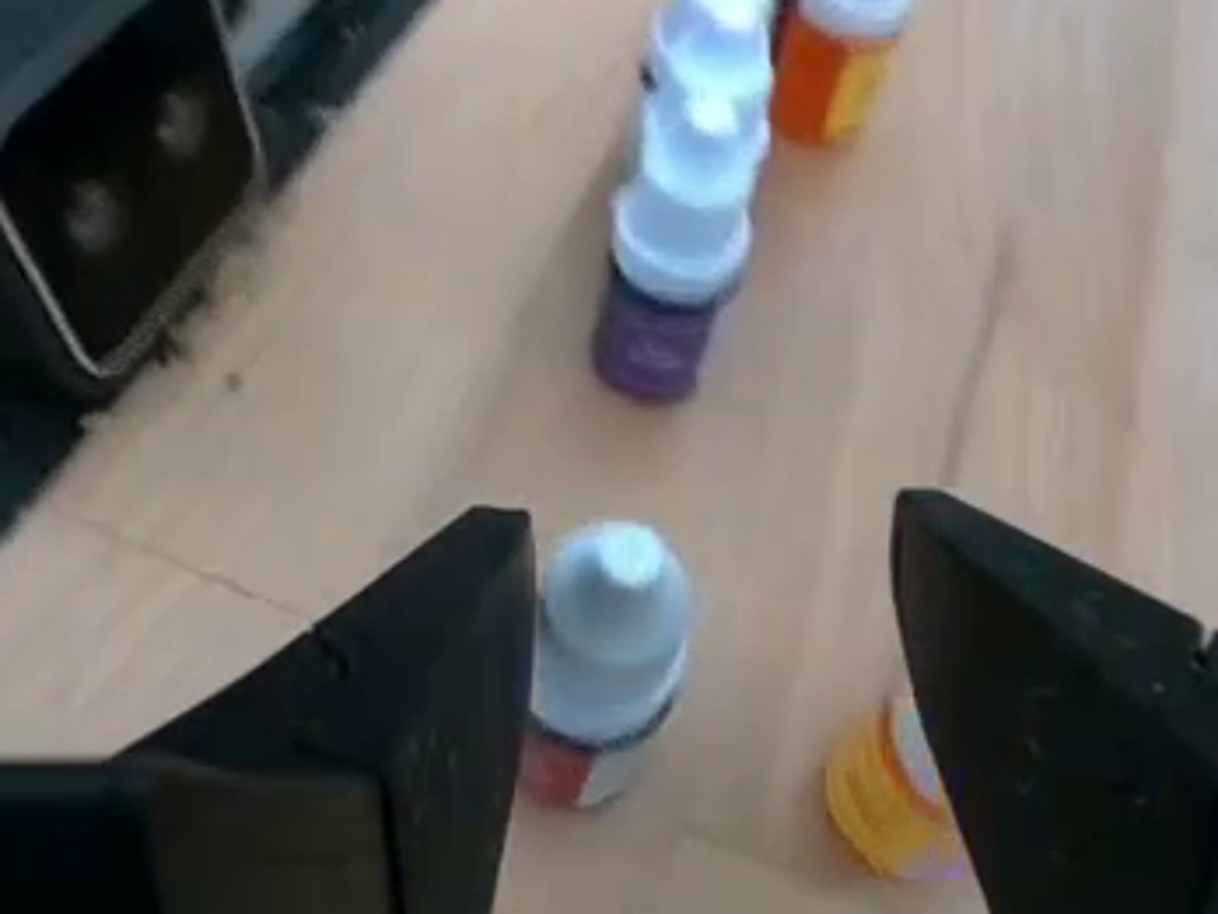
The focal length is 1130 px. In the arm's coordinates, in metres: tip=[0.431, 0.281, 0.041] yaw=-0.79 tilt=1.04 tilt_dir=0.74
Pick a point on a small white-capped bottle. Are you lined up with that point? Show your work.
Small white-capped bottle: pixel (603, 656)
Spot straight below the gripper: (667, 690)
Gap right in the image ≈ -0.011 m
Gap up in the image ≈ -0.011 m, after correcting for the viewing angle (in raw pixels, the point is above the landing spot)
Image right, in the arm's axes = (cos(yaw), sin(yaw)) = (cos(-0.79), sin(-0.79)) = (0.704, -0.710)
Image up, in the arm's axes = (-sin(yaw), cos(yaw)) = (0.710, 0.704)
Move = gap right · image right + gap up · image up = -0.011 · (0.704, -0.710) + (-0.011) · (0.710, 0.704) = (-0.016, 0.000) m
Goal = tip + move = (0.431, 0.281) + (-0.016, 0.000) = (0.415, 0.281) m
Length of the move = √((-0.016)² + 0.000²) = 0.016 m
Lined up (within 0.02 m)? 0.016 < 0.02, so yes
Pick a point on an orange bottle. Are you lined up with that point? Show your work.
Orange bottle: pixel (880, 789)
Spot straight below the gripper: (667, 690)
Gap right in the image ≈ 0.021 m
Gap up in the image ≈ -0.015 m
Image right, in the arm's axes = (cos(yaw), sin(yaw)) = (cos(-0.79), sin(-0.79)) = (0.704, -0.710)
Image up, in the arm's axes = (-sin(yaw), cos(yaw)) = (0.710, 0.704)
Move = gap right · image right + gap up · image up = 0.021 · (0.704, -0.710) + (-0.015) · (0.710, 0.704) = (0.004, -0.025) m
Goal = tip + move = (0.431, 0.281) + (0.004, -0.025) = (0.435, 0.256) m
Length of the move = √(0.004² + (-0.025)²) = 0.025 m
Lined up (within 0.02 m)? 0.025 ≥ 0.02, so no
